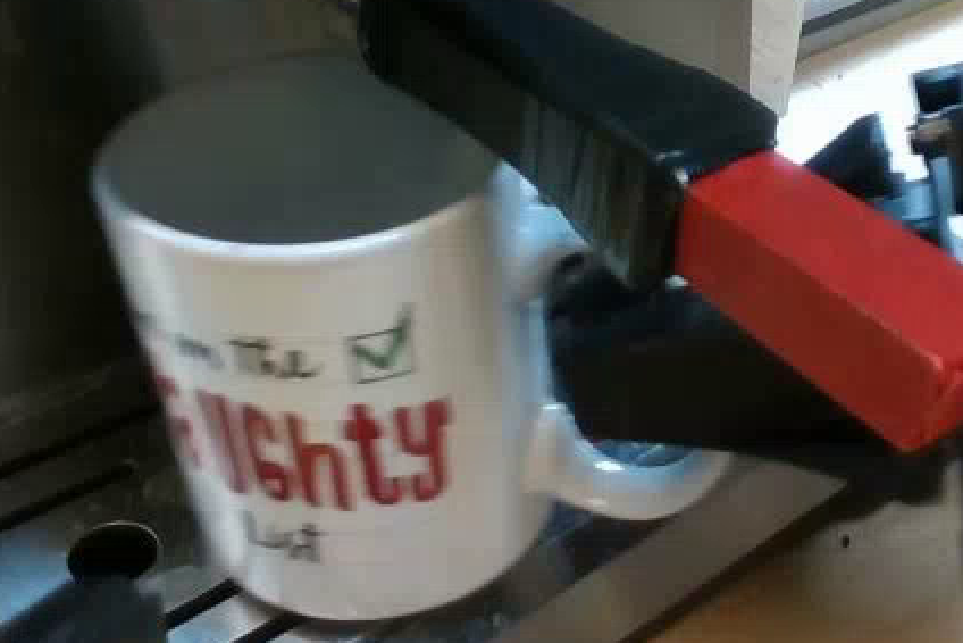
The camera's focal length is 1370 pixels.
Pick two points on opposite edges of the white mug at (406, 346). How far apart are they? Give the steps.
Actual size ≈ 11.9 cm
Opposite edges: (293, 57), (496, 575)
Size in the image = sqrt((496 - 293)^2 + (575 - 57)^2) = 556 px
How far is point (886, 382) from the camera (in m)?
0.17
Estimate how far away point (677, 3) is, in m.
0.44
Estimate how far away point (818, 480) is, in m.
0.38
